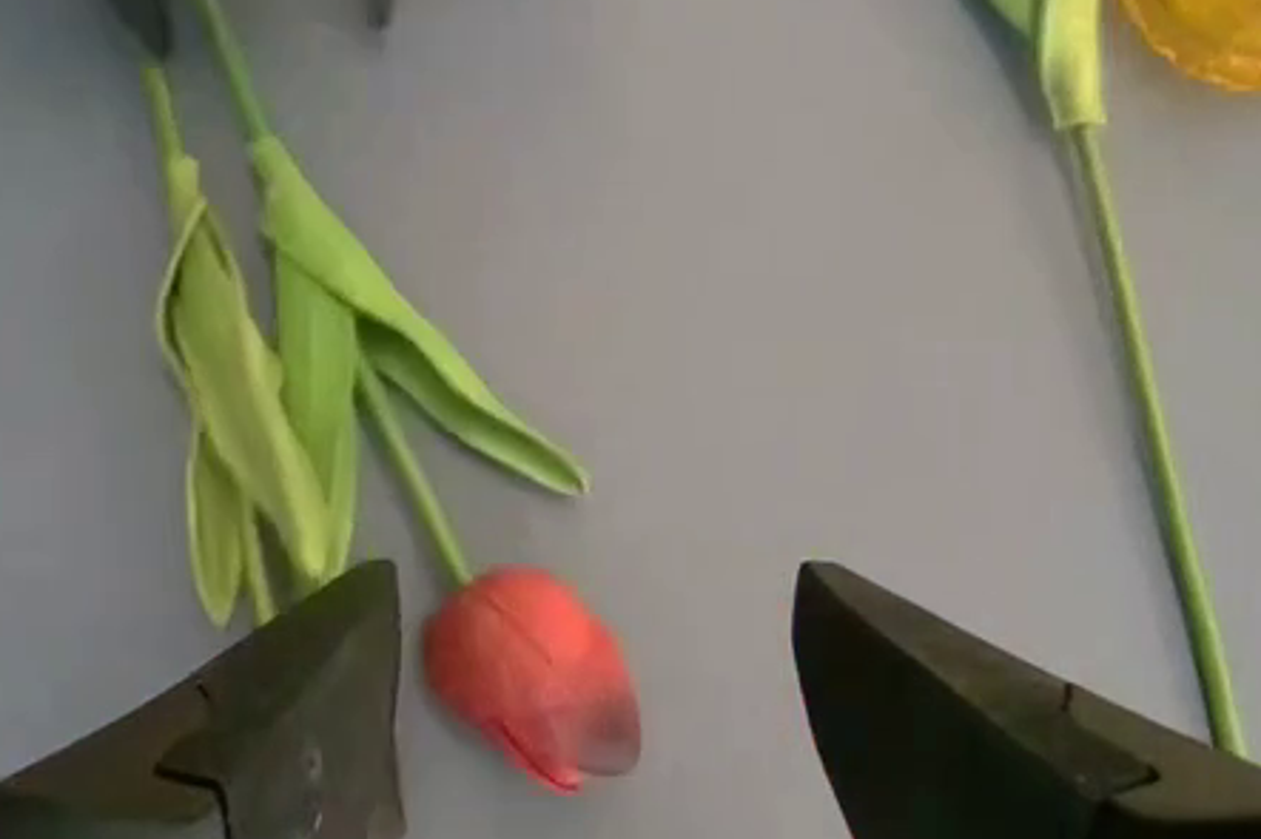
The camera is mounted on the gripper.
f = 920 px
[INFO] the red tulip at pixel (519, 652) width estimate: 3 centimetres
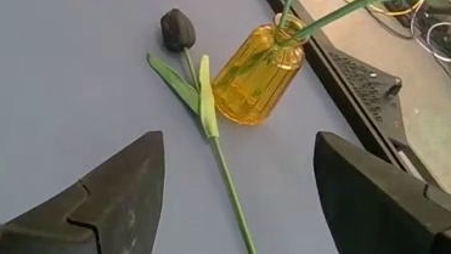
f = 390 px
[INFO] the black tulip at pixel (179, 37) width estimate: 3 centimetres
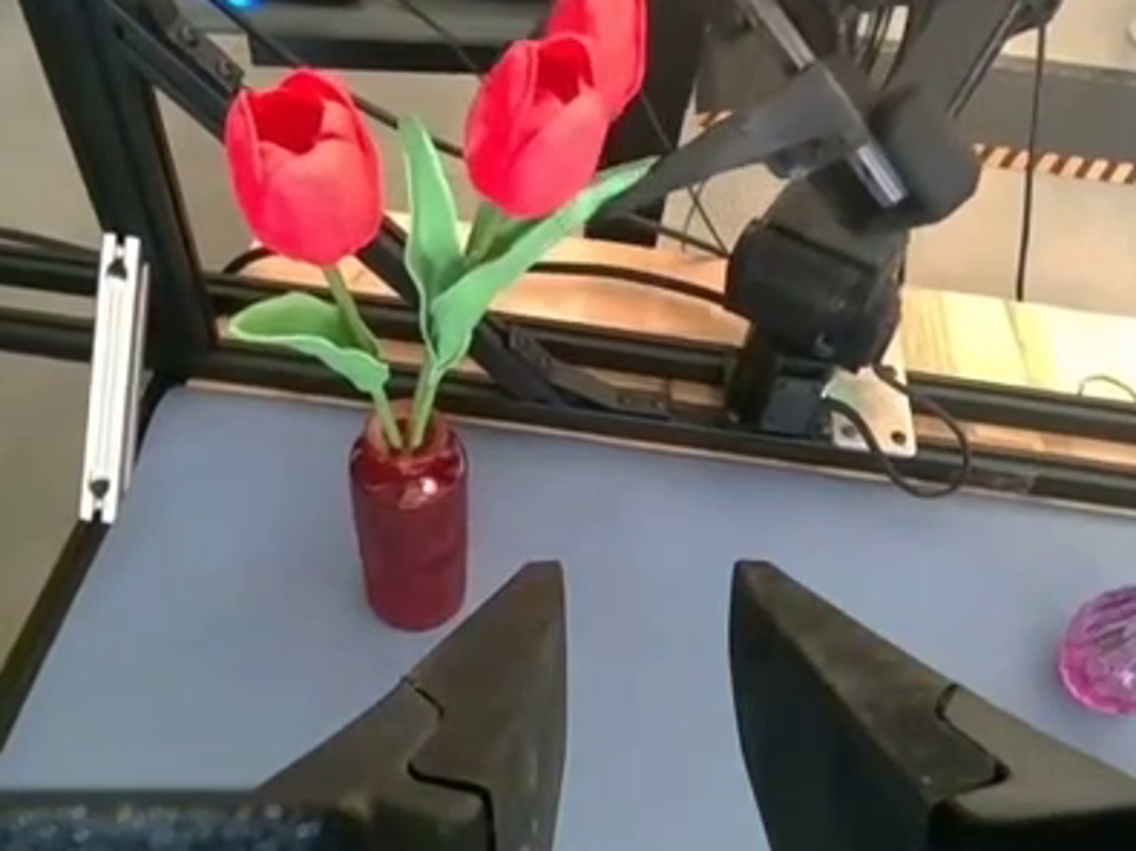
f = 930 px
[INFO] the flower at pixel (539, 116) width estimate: 4 centimetres
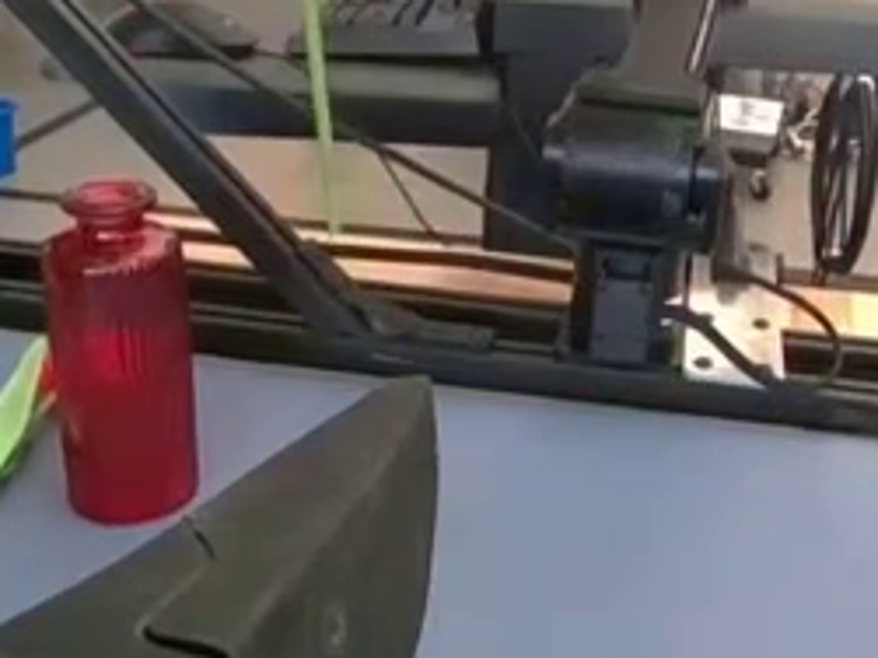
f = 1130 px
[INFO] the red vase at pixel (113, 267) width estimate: 5 centimetres
